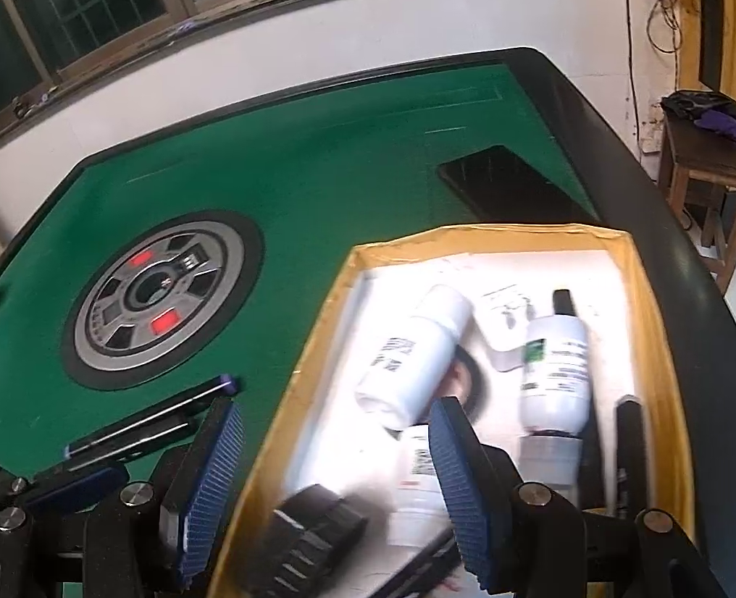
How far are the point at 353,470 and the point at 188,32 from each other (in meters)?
1.391

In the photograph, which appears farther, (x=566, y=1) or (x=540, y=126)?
(x=566, y=1)

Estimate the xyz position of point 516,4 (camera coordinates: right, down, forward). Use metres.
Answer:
(0.456, -0.857, 1.049)

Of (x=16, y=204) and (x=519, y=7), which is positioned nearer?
(x=519, y=7)

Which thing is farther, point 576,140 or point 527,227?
point 576,140

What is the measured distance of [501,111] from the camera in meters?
0.473

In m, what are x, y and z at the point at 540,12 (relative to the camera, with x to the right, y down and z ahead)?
(0.537, -0.848, 1.060)

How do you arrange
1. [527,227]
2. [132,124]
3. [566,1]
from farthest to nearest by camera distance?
[132,124] → [566,1] → [527,227]

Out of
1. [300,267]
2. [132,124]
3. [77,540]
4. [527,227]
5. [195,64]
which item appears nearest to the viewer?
[77,540]

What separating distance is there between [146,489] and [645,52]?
1.655 m

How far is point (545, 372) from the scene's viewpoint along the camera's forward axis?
0.193 metres

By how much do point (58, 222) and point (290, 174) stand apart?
0.430 m

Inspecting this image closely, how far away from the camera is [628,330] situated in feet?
0.753

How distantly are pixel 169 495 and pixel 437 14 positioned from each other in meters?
1.355

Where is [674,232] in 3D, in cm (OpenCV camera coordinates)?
(24.2, -5.1, 28.8)

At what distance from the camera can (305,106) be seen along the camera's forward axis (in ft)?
2.017

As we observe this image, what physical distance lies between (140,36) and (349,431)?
160.4 centimetres

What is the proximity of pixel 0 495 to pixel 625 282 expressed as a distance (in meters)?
0.340

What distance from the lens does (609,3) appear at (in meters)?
1.003

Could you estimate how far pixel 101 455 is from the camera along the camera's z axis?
0.837 ft

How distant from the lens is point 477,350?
25.3 cm

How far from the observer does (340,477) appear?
226mm

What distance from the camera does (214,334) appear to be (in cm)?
32.8
